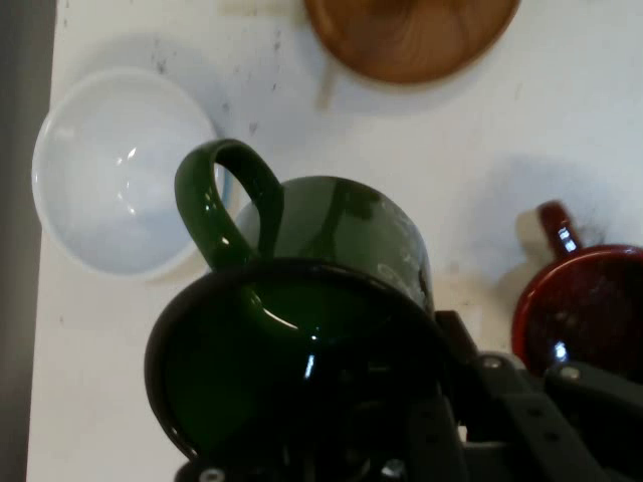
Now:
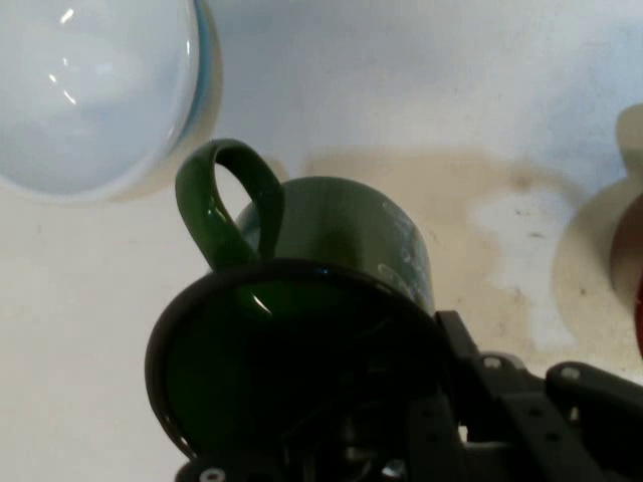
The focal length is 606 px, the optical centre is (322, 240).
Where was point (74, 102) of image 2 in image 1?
[133, 212]
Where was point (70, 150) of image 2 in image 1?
[129, 246]
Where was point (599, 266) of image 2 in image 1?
[512, 327]
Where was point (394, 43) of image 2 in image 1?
[359, 170]
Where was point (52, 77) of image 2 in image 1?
[119, 195]
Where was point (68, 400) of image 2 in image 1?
[111, 447]
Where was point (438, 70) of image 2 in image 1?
[390, 188]
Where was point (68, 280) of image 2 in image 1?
[118, 347]
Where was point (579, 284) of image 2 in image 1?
[499, 341]
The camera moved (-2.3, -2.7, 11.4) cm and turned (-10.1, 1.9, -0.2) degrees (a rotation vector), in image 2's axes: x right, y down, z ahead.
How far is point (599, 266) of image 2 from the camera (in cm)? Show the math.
Match in image 1: (512, 327)
Lens distortion: small
With the camera's turn undone = (512, 327) rotated by (10.1, -1.9, 0.2) degrees = (488, 220)
Shift in x = 488 - 599 = -111 px
Pixels from centre = 488 - 322 = 166 px
Depth = (focal length · move right - pixels from centre · move ahead) / shift = (606 · (-2.3) - 166 · 11.4) / (-111) = (-1393.8 - 1892.4) / (-111) = -3286.2 / (-111) = 29.6 cm
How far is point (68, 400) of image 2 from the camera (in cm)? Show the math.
Match in image 1: (111, 447)
Lens distortion: small
With the camera's turn undone = (111, 447) rotated by (10.1, -1.9, 0.2) degrees = (97, 334)
Shift in y = 334 - 400 = -66 px
Pixels from centre = 334 - 240 = 94 px
Depth = (focal length · move down - pixels from centre · move ahead) / shift = (606 · (-2.7) - 94 · 11.4) / (-66) = (-1636.2 - 1071.6) / (-66) = -2707.8 / (-66) = 41.0 cm
